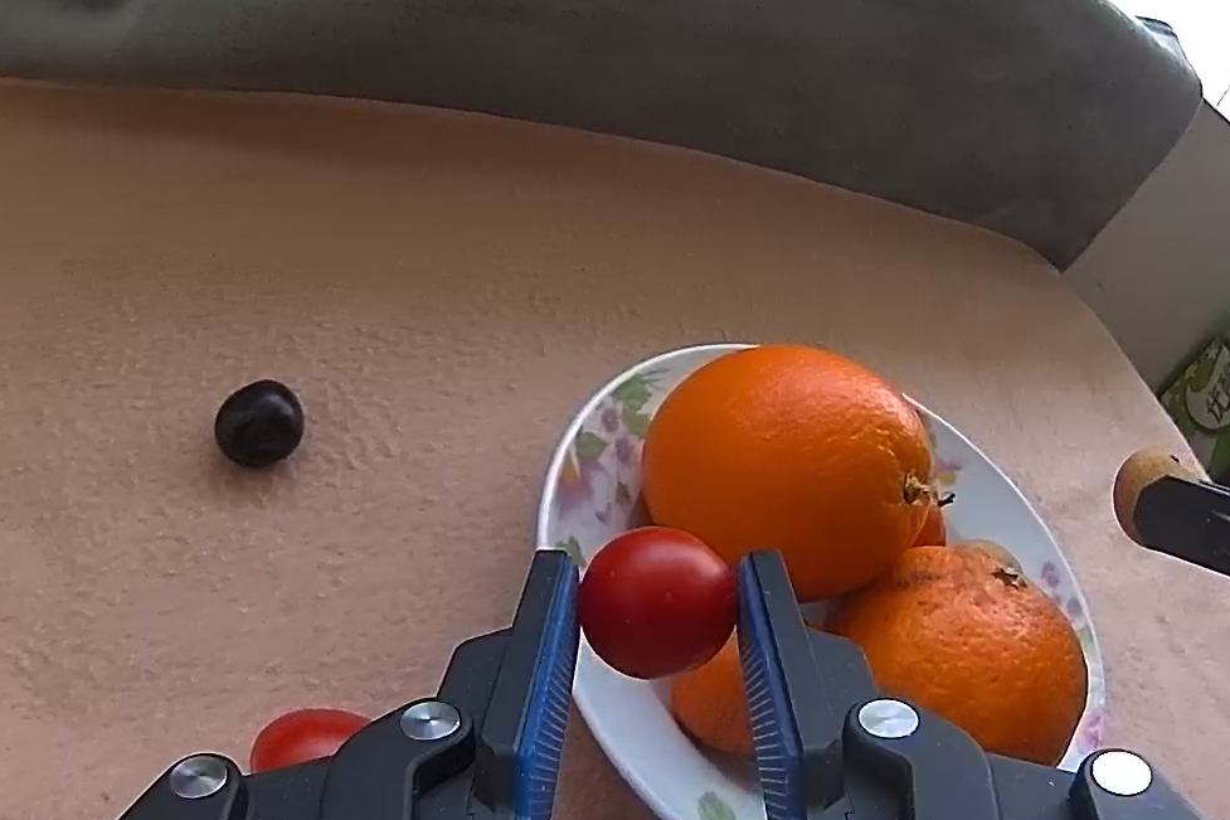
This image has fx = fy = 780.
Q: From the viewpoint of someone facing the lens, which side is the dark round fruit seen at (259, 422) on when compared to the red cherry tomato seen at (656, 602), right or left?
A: right
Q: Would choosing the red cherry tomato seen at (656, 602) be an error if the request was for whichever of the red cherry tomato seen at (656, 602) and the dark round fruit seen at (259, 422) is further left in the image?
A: yes
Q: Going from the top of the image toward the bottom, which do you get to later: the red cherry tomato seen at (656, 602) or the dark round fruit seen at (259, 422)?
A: the red cherry tomato
